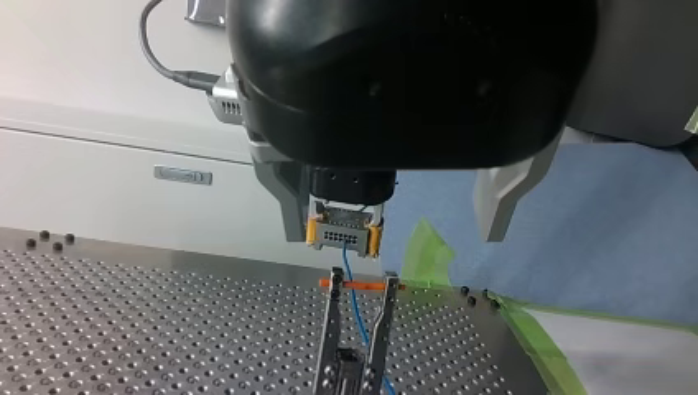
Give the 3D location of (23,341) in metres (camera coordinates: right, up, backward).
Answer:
(-0.268, -0.104, -0.406)

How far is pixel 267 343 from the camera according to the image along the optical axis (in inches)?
18.22

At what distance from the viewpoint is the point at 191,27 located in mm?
1252

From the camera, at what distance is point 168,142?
106.2cm

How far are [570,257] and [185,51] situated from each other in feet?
3.34

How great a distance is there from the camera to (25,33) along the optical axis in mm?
1183

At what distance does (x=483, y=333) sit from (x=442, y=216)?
42.9cm

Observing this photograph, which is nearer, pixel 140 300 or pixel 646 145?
pixel 140 300

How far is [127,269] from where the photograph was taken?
0.56 meters

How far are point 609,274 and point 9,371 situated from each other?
0.82 metres

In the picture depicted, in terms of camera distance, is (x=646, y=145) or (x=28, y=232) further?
(x=646, y=145)

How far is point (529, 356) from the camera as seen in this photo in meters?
0.52

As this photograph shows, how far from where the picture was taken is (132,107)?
1.25 m

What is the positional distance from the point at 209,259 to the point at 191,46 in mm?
834

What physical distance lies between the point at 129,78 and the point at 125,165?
0.984 ft

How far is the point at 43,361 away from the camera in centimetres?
38.6

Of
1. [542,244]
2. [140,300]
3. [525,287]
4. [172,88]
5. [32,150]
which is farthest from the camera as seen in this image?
[172,88]

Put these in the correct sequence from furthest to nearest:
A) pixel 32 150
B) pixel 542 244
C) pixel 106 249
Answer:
pixel 32 150, pixel 542 244, pixel 106 249

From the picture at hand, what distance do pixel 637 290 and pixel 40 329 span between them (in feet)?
2.66

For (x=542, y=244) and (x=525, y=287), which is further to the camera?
(x=542, y=244)

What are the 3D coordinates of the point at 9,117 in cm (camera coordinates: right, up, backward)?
(-72.0, 19.9, -104.3)

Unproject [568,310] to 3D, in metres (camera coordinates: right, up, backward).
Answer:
(0.289, -0.131, -0.679)

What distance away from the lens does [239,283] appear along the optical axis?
56.7cm
